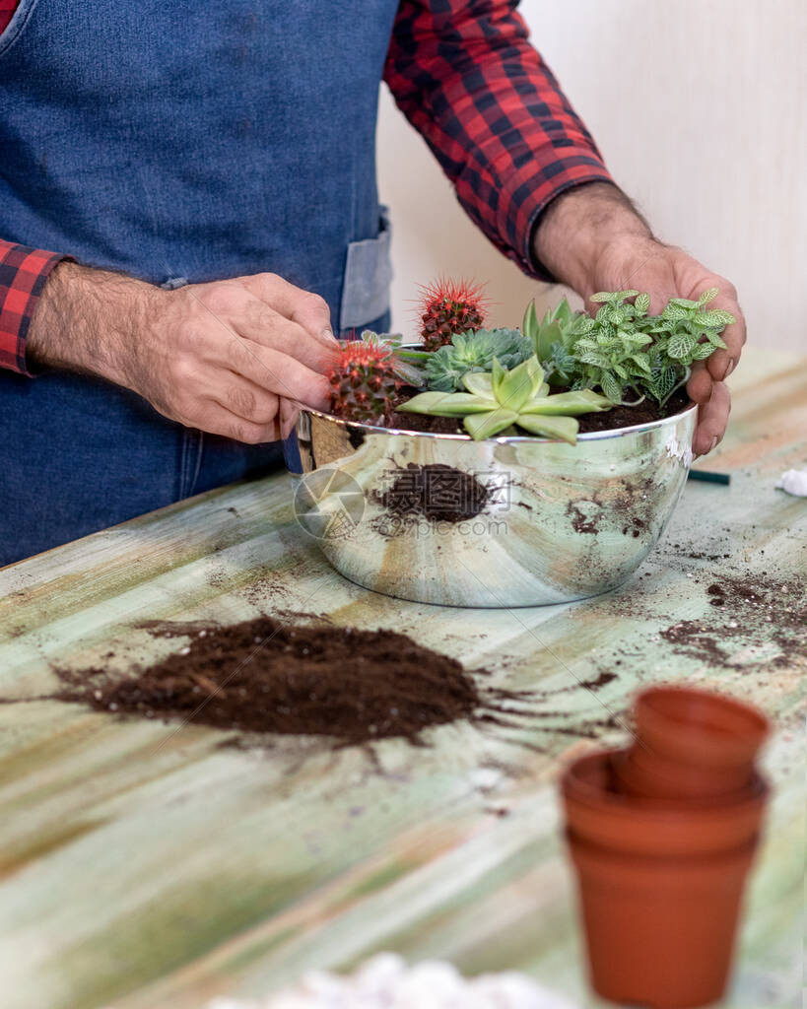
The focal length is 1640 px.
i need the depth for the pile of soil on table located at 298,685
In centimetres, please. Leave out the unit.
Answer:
95.6
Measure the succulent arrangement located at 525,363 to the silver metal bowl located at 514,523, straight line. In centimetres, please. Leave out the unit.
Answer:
10.0
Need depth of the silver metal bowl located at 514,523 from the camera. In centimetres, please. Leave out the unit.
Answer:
101.6
